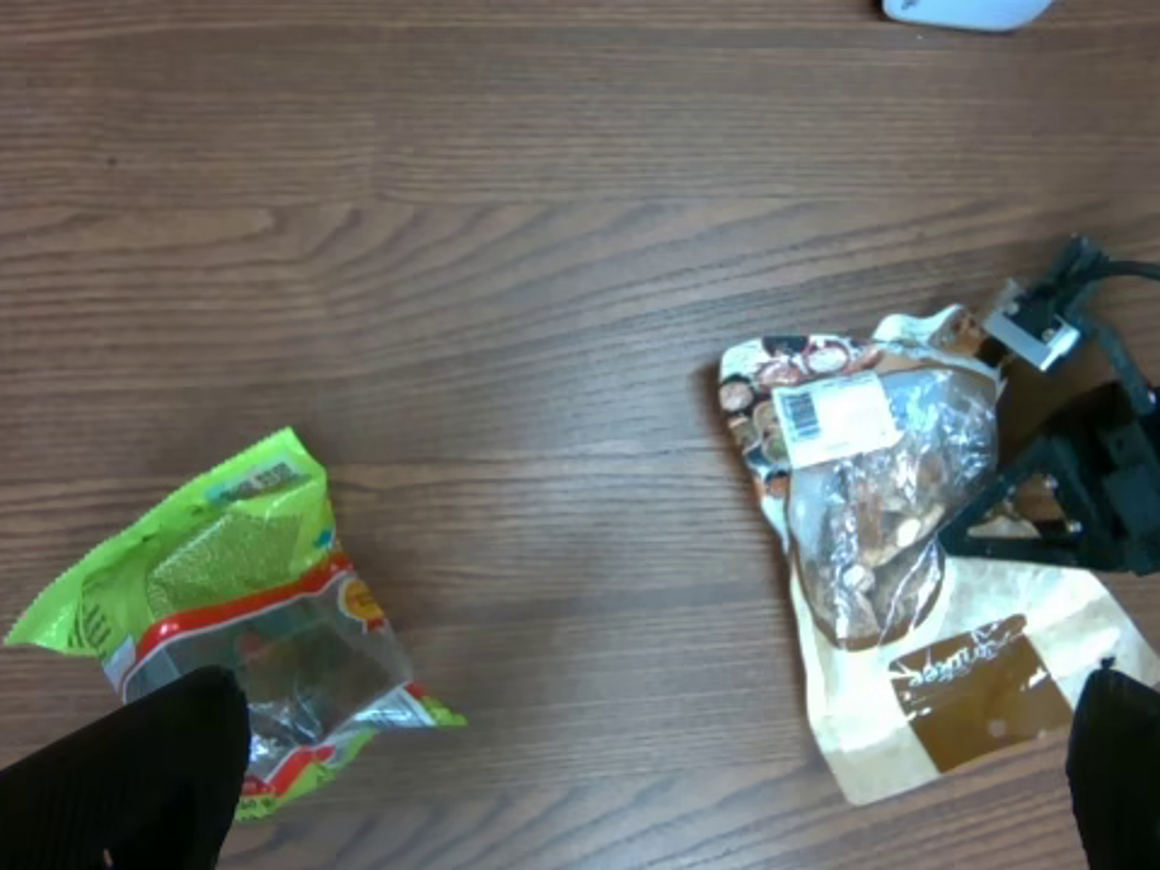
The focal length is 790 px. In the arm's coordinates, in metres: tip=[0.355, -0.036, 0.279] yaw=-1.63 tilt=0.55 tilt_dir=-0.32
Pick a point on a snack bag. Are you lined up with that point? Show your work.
Snack bag: at (223, 588)
Where the gripper would land: (552, 547)
Gap right in the picture ≈ -0.131 m
Gap up in the picture ≈ -0.014 m
Picture right, in the arm's axes = (cos(yaw), sin(yaw)) = (cos(-1.63), sin(-1.63)) = (-0.059, -0.998)
Picture up, in the arm's axes = (-sin(yaw), cos(yaw)) = (0.998, -0.059)
Move = gap right × picture right + gap up × picture up = -0.131 × (-0.059, -0.998) + (-0.014) × (0.998, -0.059) = (-0.006, 0.132) m
Goal = tip + move = (0.355, -0.036) + (-0.006, 0.132) = (0.349, 0.096) m
Distance to move = √((-0.006)² + 0.132²) = 0.132 m
Lined up (within 0.02 m)? 0.132 ≥ 0.02, so no
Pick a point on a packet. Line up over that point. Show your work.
Packet: at (953, 644)
Where the gripper would land: (552, 547)
Gap right in the picture ≈ 0.206 m
Gap up in the picture ≈ -0.049 m
Picture right, in the arm's axes = (cos(yaw), sin(yaw)) = (cos(-1.63), sin(-1.63)) = (-0.059, -0.998)
Picture up, in the arm's axes = (-sin(yaw), cos(yaw)) = (0.998, -0.059)
Move = gap right × picture right + gap up × picture up = 0.206 × (-0.059, -0.998) + (-0.049) × (0.998, -0.059) = (-0.061, -0.203) m
Goal = tip + move = (0.355, -0.036) + (-0.061, -0.203) = (0.294, -0.239) m
Distance to move = √((-0.061)² + (-0.203)²) = 0.212 m
Lined up before moving (within 0.02 m)? 0.212 ≥ 0.02, so no
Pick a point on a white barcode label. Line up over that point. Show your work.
White barcode label: at (834, 412)
Where the gripper would land: (552, 547)
Gap right in the picture ≈ 0.128 m
Gap up in the picture ≈ 0.066 m
Picture right, in the arm's axes = (cos(yaw), sin(yaw)) = (cos(-1.63), sin(-1.63)) = (-0.059, -0.998)
Picture up, in the arm's axes = (-sin(yaw), cos(yaw)) = (0.998, -0.059)
Move = gap right × picture right + gap up × picture up = 0.128 × (-0.059, -0.998) + 0.066 × (0.998, -0.059) = (0.058, -0.132) m
Goal = tip + move = (0.355, -0.036) + (0.058, -0.132) = (0.413, -0.168) m
Distance to move = √(0.058² + (-0.132)²) = 0.144 m
Lined up before moving (within 0.02 m)? 0.144 ≥ 0.02, so no
